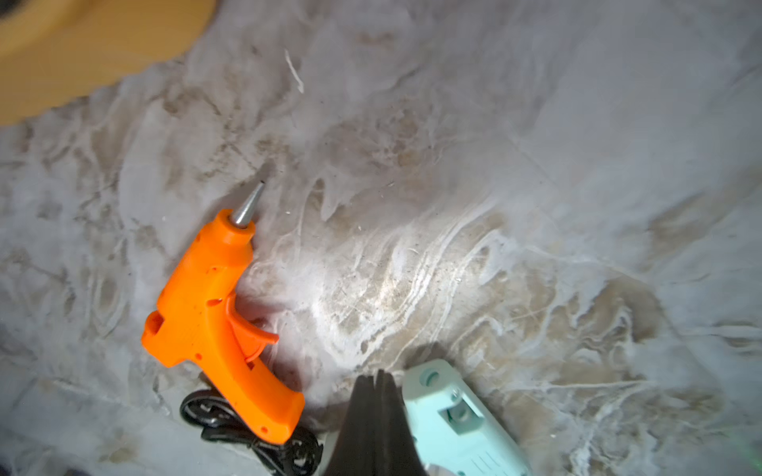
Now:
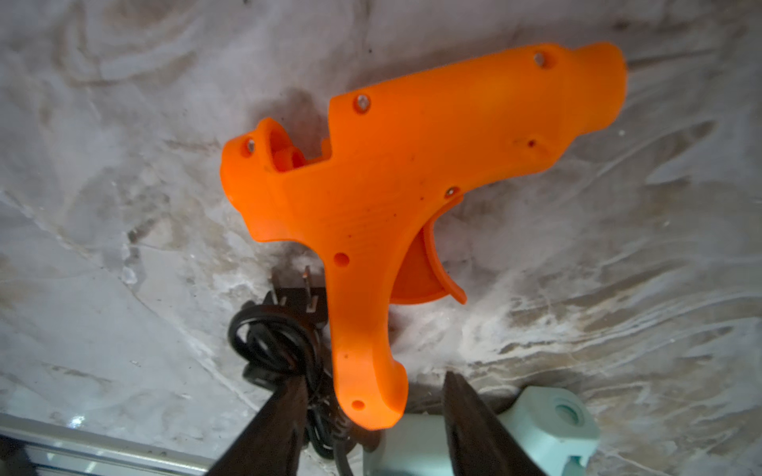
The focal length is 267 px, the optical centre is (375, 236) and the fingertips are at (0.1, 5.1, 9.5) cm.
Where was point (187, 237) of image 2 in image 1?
[172, 377]
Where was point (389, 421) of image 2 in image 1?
[285, 433]
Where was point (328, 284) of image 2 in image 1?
[204, 370]
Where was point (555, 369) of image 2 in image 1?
[409, 344]
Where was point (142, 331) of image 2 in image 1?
[189, 440]
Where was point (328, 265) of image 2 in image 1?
[197, 362]
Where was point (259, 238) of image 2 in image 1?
[169, 365]
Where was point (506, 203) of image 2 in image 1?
[275, 274]
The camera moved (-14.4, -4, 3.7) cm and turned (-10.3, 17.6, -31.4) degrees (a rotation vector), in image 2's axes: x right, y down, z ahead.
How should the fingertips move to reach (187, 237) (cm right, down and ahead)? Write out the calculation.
In image 1: (172, 377)
Lens distortion: small
Without the rotation = (172, 377) rotated by (10.3, -17.6, 31.4) degrees = (-40, 173)
Disparity in x = -40 - 187 = -227 px
Pixels from centre = -40 - 375 = -415 px
Depth = (focal length * move right - pixels from centre * move ahead) / disparity = (267 * (-14.4) - (-415) * 3.7) / (-227) = (-3844.8 - (-1535.5)) / (-227) = -2309.3 / (-227) = 10.2 cm
Right of the camera = (x - centre x) * depth / focal length = (187 - 375) * 10.2 / 267 = -7.2 cm
Down from the camera = (y - centre y) * depth / focal length = (237 - 236) * 10.2 / 267 = 0.0 cm
From the fingertips = (right, down, depth) - fingertips = (-7.2, 0.0, 10.2) - (0.1, 5.1, 9.5) = (-7.3, -5.1, 0.7) cm
Is that point where the fingertips would close? no
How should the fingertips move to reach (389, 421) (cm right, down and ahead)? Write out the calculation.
In image 1: (285, 433)
Lens distortion: small
Without the rotation = (285, 433) rotated by (10.3, -17.6, 31.4) degrees = (103, 298)
Disparity in x = 103 - 389 = -286 px
Pixels from centre = 103 - 375 = -272 px
Depth = (focal length * move right - pixels from centre * move ahead) / disparity = (267 * (-14.4) - (-272) * 3.7) / (-286) = (-3844.8 - (-1006.4)) / (-286) = -2838.4 / (-286) = 9.9 cm
Right of the camera ≈ 0.5 cm
Down from the camera ≈ 6.4 cm
From the fingertips = (right, down, depth) - fingertips = (0.5, 6.4, 9.9) - (0.1, 5.1, 9.5) = (0.4, 1.3, 0.4) cm
Is that point where the fingertips would close? maybe
